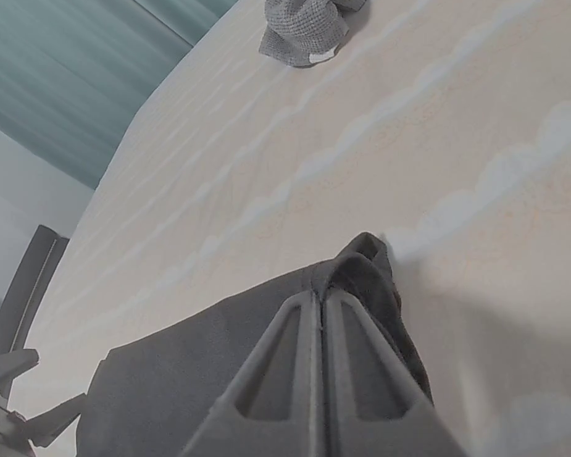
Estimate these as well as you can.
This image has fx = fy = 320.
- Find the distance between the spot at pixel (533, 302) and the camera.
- The depth is 8.2 cm.
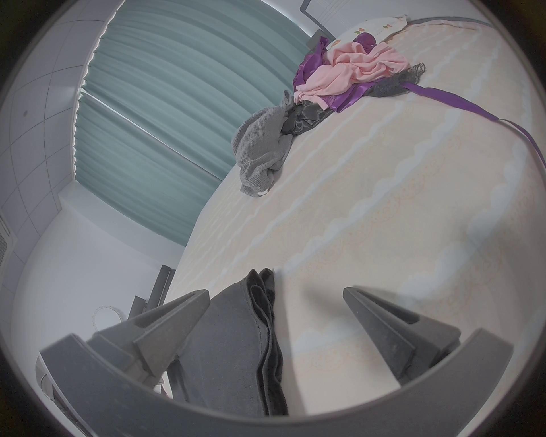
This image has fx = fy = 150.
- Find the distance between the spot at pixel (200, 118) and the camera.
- The depth is 116.6 cm.
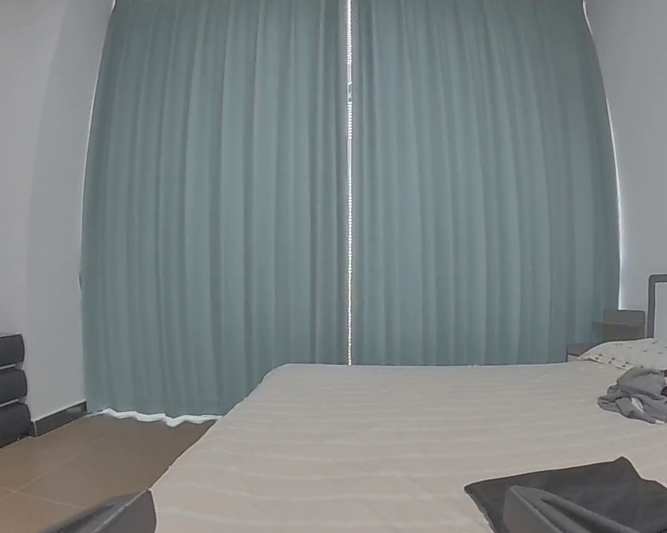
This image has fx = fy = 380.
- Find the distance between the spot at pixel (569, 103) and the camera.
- The depth is 211.4 cm.
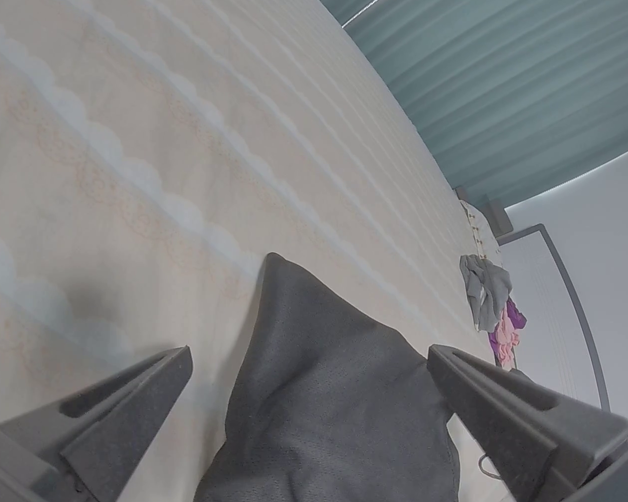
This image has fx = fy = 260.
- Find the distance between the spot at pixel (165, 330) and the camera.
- The depth is 10.1 cm.
